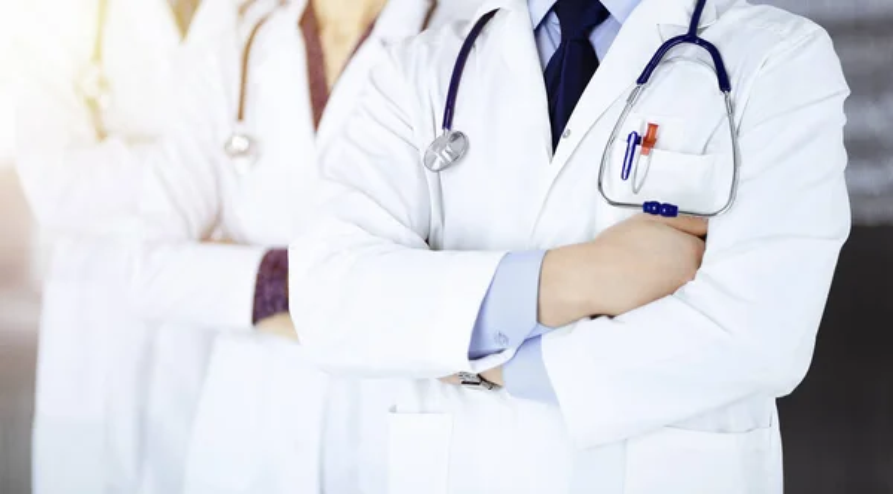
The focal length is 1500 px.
Grasp planning: width of the shirt cuff located at (509, 305), in centimetres? Round it. Format: JSON Answer: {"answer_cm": 7}
Depth reading at the coat sleeve located at (734, 274), in centimetres? Round it. Format: JSON Answer: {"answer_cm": 132}
